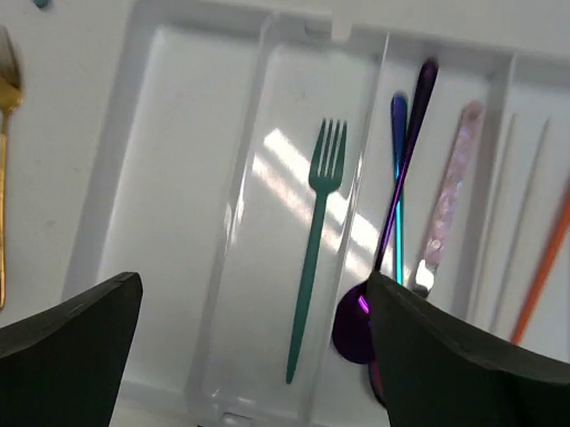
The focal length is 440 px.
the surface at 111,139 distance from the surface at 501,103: 263 mm
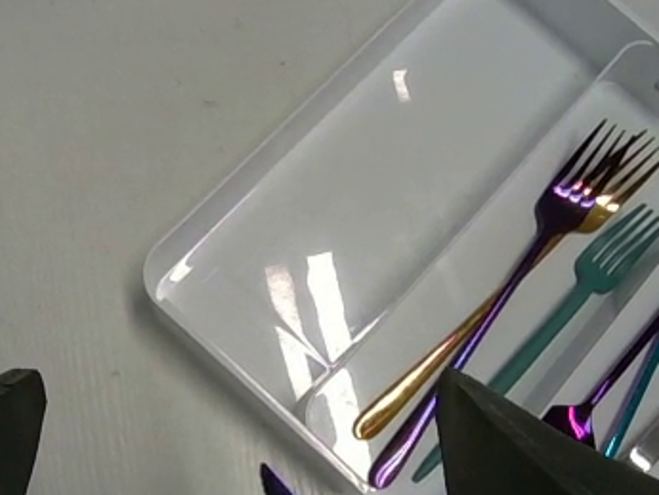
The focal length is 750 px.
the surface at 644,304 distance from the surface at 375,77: 180 mm
